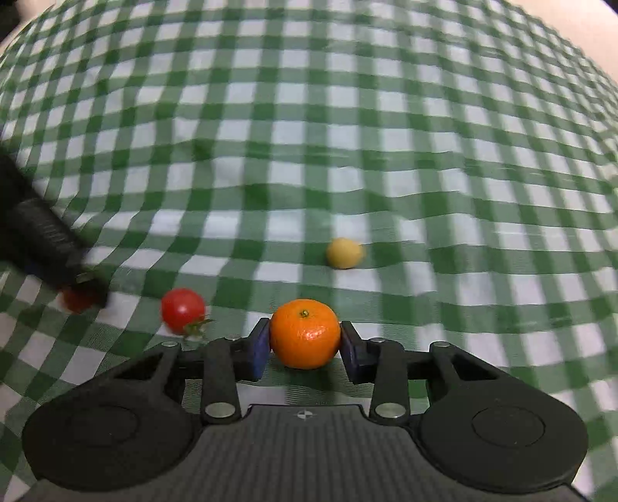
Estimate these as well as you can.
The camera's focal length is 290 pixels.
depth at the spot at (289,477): 39 millimeters
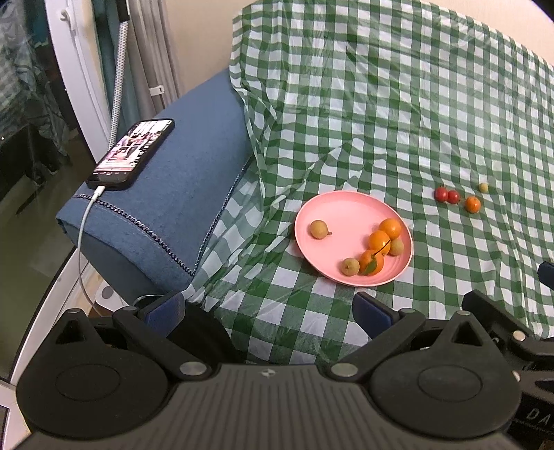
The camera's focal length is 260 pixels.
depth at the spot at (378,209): 441 millimeters
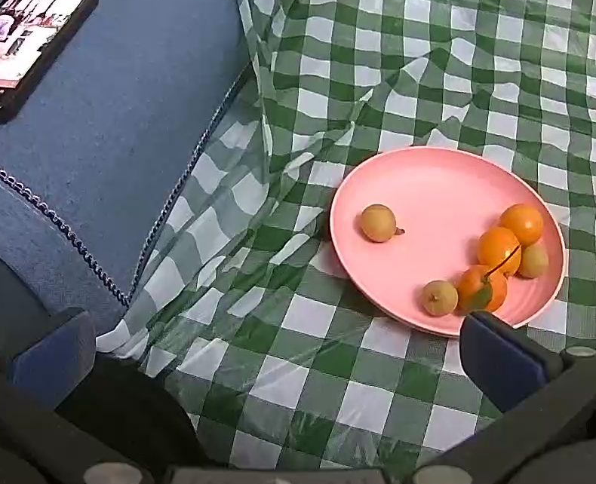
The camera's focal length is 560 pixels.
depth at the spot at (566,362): 98 millimeters
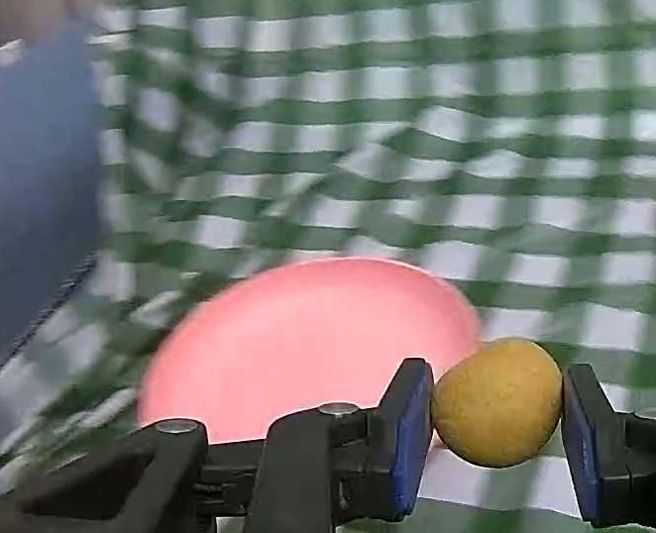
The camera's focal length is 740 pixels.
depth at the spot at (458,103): 648 millimeters
